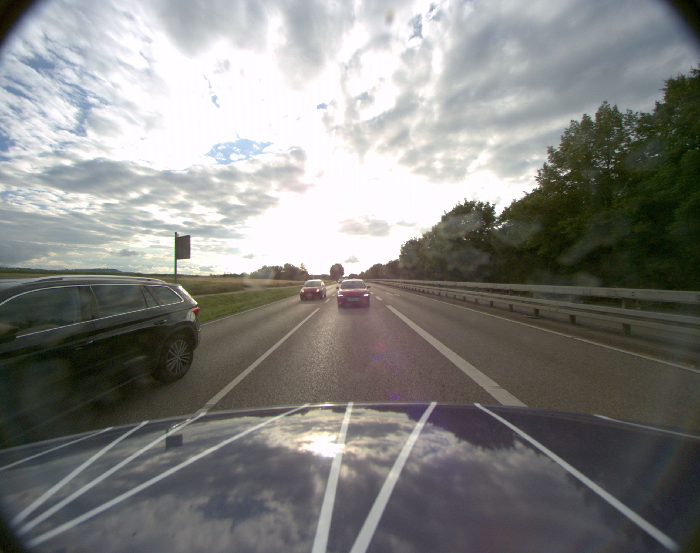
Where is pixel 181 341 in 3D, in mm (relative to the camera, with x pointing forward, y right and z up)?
(4144, -2872, -1046)

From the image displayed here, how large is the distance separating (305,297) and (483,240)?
29.1 meters

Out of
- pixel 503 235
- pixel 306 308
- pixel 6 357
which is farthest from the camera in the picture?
pixel 503 235

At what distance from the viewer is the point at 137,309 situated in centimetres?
344

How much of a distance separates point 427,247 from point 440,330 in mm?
50685

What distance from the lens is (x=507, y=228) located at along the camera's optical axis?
87.3ft

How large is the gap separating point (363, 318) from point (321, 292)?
8.91 metres

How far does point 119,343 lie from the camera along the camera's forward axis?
2.98m

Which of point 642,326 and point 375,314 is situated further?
point 375,314

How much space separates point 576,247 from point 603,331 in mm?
13399

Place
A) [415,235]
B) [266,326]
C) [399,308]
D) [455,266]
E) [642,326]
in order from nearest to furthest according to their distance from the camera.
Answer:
[642,326] → [266,326] → [399,308] → [455,266] → [415,235]

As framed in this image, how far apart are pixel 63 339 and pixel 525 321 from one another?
33.1ft

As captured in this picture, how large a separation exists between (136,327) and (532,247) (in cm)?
2630

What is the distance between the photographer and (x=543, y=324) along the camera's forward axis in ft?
24.6

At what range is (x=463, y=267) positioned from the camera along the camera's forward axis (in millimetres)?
42841

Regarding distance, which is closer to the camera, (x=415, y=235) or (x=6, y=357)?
(x=6, y=357)

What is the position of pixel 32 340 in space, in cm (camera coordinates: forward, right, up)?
(255, -332, -64)

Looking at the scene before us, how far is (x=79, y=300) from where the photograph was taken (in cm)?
274

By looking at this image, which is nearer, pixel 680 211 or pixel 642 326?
pixel 642 326

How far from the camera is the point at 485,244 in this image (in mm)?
33776

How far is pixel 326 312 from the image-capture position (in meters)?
12.1

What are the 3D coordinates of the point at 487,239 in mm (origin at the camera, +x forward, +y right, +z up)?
(33717, 18697, 5391)

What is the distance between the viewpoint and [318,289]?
1839cm
